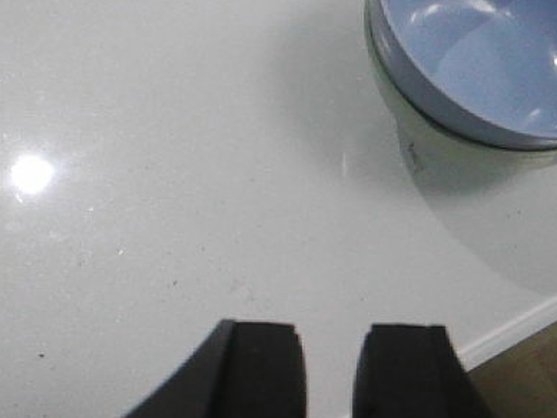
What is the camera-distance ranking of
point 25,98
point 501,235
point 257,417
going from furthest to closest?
point 25,98 → point 501,235 → point 257,417

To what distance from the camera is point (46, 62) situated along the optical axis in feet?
1.232

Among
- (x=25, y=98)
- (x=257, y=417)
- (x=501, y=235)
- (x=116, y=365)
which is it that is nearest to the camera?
(x=257, y=417)

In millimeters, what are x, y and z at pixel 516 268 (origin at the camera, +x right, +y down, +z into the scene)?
(113, 28, 326)

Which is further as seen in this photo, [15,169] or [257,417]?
[15,169]

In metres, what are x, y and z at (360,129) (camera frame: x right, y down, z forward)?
(0.042, -0.041, 0.357)

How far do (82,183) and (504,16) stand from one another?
9.01 inches

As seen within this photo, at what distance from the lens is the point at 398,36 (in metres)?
0.274

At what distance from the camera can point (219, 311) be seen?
321 millimetres

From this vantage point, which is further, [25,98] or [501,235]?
[25,98]

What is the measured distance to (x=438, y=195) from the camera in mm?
342

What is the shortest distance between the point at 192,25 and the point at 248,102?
57 millimetres

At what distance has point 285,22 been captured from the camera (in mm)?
385

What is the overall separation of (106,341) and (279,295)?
0.078 m

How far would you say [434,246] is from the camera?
1.087 feet

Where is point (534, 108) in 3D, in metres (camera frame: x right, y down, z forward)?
(0.127, -0.050, 0.340)

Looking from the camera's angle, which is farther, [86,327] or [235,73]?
[235,73]

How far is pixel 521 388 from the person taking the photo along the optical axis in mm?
1099

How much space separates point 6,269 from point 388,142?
190 mm

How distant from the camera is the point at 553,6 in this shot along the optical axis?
0.350 m

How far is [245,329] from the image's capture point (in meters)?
0.108

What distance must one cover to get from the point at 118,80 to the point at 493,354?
230mm

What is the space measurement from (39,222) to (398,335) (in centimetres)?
26.7
